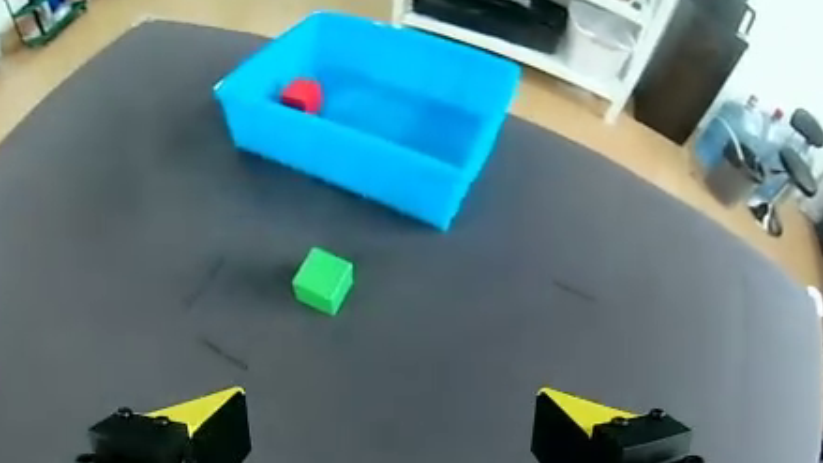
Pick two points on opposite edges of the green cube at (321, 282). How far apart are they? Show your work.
True span: about 4.0 cm
Edge pixels: (309, 308), (335, 256)
Apparent span = sqrt((335 - 309)^2 + (308 - 256)^2) = 58 px
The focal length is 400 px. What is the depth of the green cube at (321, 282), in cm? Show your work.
Distance from the camera = focal length * true span / apparent span = 400 * 4.0 / 58 = 27.6 cm
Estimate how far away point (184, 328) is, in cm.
25.8
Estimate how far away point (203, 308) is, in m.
0.267
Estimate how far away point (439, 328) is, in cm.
27.7
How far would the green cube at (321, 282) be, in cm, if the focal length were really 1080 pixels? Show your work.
Distance from the camera = focal length * true span / apparent span = 1080 * 4.0 / 58 = 74.5 cm
